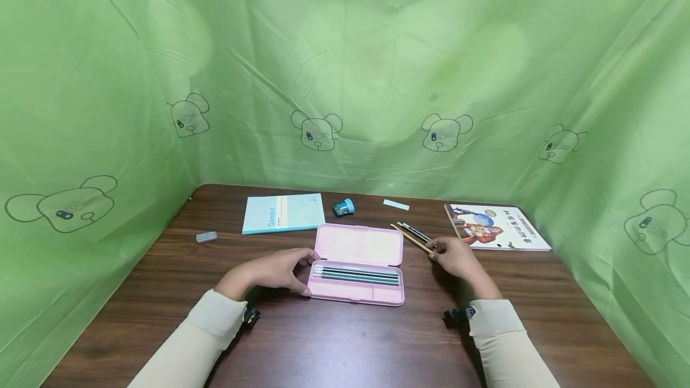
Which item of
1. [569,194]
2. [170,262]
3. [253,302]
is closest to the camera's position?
[253,302]

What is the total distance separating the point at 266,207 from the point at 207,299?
33.9 cm

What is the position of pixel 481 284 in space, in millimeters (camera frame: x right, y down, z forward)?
(243, 182, 452)

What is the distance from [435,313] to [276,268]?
1.091ft

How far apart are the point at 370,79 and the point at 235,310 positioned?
53.0cm

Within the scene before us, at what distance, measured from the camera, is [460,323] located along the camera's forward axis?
0.456m

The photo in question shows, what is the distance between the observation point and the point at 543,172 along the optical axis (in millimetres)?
719

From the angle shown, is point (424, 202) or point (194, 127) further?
point (424, 202)

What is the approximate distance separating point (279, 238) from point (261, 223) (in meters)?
0.069

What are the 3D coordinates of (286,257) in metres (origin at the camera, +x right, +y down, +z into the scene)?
(-0.114, 0.134, 0.473)

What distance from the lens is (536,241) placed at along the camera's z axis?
2.176 feet

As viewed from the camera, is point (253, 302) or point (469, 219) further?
point (469, 219)

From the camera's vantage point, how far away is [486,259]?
24.30 inches

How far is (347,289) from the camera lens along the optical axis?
51.9cm

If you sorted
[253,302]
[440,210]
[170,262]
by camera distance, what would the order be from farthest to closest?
[440,210] → [170,262] → [253,302]

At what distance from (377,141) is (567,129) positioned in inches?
18.48

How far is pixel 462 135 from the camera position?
0.626 metres

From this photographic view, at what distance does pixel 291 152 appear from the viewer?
66.9 centimetres

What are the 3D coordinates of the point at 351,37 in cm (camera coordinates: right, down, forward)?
(0.8, -32.3, 46.9)

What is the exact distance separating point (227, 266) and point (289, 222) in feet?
0.590

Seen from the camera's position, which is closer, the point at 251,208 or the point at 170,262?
the point at 170,262

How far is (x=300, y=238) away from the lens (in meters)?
0.627

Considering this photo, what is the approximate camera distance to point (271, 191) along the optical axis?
769 mm
